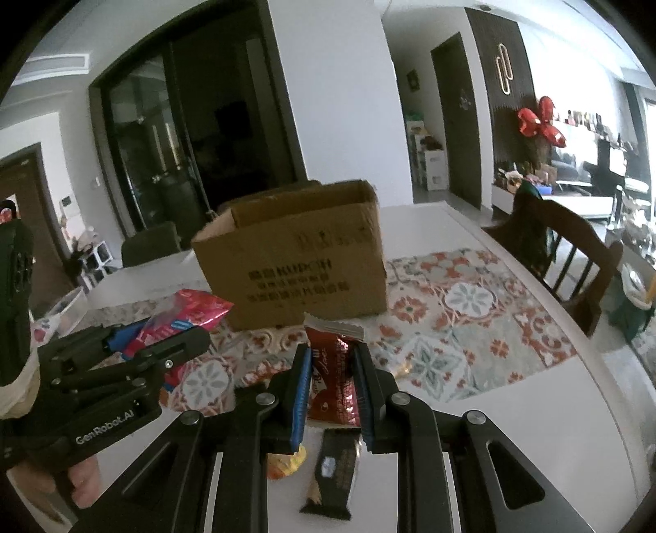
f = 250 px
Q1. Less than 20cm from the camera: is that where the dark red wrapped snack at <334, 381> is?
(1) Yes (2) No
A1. 1

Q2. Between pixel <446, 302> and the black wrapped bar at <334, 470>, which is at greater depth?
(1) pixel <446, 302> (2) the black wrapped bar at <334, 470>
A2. 1

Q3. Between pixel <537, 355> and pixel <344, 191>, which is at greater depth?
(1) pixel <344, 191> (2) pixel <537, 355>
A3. 1

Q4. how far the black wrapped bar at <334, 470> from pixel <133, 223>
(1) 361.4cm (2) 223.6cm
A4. 2

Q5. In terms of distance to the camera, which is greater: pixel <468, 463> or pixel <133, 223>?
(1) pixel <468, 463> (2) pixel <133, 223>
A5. 2

